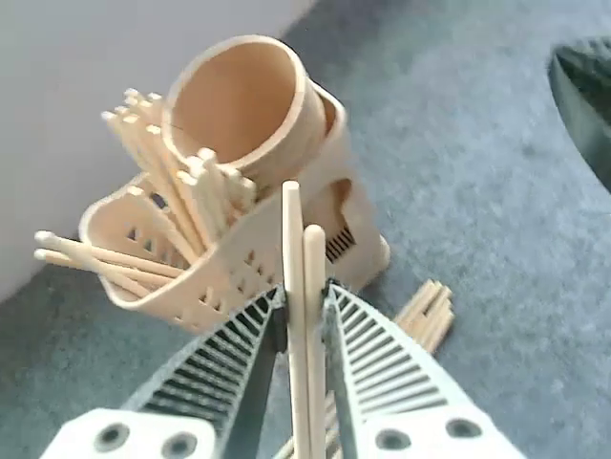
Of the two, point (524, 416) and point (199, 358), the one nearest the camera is point (199, 358).
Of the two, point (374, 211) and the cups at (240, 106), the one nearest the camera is the cups at (240, 106).
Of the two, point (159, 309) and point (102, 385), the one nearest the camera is point (159, 309).
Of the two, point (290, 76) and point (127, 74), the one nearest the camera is point (290, 76).
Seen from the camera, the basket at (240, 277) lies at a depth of 0.23 metres.
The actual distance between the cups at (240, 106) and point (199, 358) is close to 0.17 metres.
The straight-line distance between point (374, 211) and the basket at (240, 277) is 0.17 metres.
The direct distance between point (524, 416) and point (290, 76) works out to 0.25 metres.
